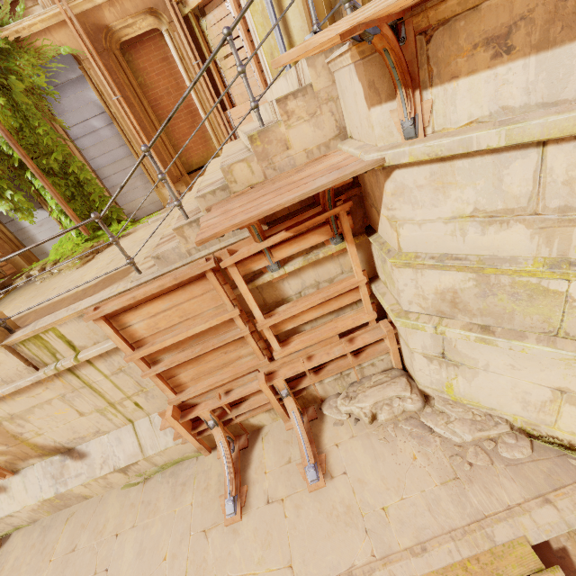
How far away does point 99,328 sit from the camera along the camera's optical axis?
4.43m

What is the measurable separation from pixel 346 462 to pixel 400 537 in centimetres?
113

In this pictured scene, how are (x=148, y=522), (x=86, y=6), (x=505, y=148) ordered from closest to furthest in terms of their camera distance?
(x=505, y=148), (x=148, y=522), (x=86, y=6)

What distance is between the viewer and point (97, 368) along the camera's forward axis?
479 cm

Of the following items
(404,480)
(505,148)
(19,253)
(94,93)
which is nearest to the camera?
(505,148)

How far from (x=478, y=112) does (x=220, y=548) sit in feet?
20.2

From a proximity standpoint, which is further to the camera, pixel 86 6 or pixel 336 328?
pixel 86 6

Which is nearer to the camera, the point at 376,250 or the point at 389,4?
the point at 389,4

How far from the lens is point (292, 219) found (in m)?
3.99

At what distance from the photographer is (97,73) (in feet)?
23.2

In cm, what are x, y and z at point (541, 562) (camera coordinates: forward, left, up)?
(312, -274, -297)

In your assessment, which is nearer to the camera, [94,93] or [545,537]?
[545,537]

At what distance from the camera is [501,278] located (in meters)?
2.90

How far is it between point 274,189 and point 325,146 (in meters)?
1.09

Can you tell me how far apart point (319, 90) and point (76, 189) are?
758 centimetres

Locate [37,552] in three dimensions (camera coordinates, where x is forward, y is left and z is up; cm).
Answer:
(529, 461, -485)

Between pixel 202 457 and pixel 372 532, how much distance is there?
3.32 m

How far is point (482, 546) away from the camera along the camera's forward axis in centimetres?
333

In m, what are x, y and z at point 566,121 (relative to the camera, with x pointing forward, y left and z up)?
(1.89, -1.83, 1.10)

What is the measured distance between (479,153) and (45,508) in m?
9.02

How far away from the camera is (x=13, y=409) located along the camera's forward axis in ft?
16.0

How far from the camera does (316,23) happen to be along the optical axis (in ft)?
10.6

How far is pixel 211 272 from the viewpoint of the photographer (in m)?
4.04
